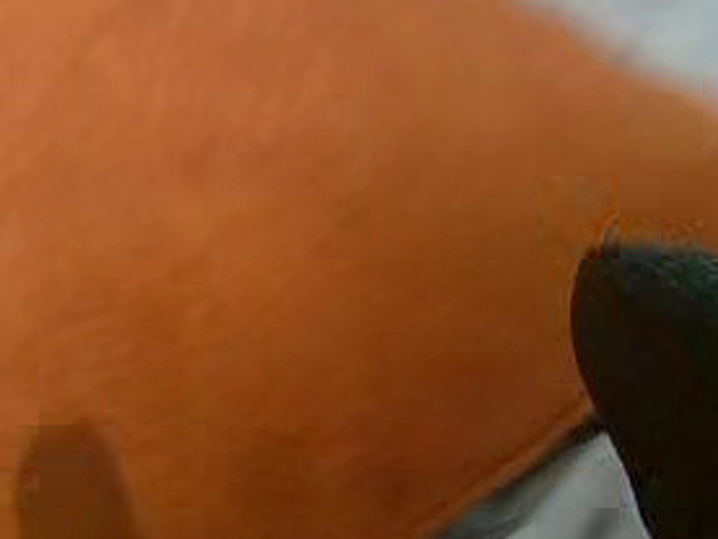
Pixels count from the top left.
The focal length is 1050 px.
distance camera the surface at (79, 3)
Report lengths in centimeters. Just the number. 17.3
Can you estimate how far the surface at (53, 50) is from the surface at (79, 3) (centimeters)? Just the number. 1.0
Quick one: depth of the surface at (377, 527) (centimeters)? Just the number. 15.1
